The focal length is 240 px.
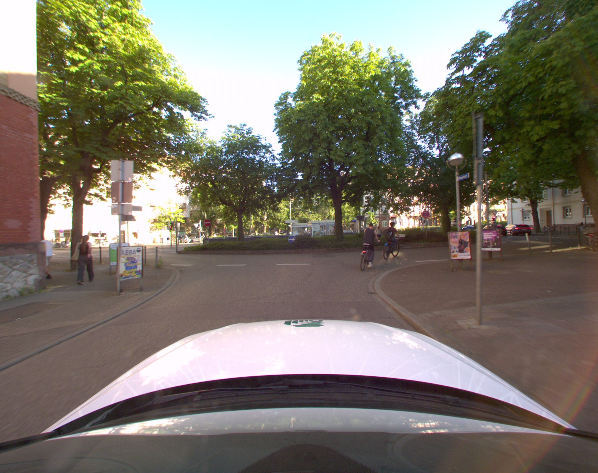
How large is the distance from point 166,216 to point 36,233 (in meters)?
46.6

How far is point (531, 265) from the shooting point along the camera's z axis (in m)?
7.50

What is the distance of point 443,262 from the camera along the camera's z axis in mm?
9127

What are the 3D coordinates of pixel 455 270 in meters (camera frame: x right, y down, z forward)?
(4.96, 1.06, 7.55)

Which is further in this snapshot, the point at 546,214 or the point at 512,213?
the point at 512,213

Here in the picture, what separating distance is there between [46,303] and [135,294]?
5.66 ft

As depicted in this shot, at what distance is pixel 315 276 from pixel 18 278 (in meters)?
7.96

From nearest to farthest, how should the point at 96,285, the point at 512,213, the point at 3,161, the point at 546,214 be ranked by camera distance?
the point at 3,161 < the point at 96,285 < the point at 546,214 < the point at 512,213

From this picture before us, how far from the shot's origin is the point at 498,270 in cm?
708

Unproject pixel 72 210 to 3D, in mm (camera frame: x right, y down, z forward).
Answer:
(-10482, -1190, 11002)

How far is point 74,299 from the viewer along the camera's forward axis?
5892 mm

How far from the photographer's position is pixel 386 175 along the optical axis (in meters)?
22.8

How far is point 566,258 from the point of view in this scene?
8712mm

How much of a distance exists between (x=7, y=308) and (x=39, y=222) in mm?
2647

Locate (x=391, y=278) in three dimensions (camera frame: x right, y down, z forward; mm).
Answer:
(2718, 1222, 7027)

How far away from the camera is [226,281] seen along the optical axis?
746cm

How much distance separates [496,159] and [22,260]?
59.5 ft

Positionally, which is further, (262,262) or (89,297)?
(262,262)

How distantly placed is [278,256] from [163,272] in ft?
21.4

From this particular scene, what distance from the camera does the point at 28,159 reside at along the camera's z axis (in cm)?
657

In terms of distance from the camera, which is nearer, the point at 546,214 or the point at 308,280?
the point at 308,280

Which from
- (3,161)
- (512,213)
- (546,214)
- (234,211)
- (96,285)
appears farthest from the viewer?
(512,213)

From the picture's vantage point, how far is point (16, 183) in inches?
248
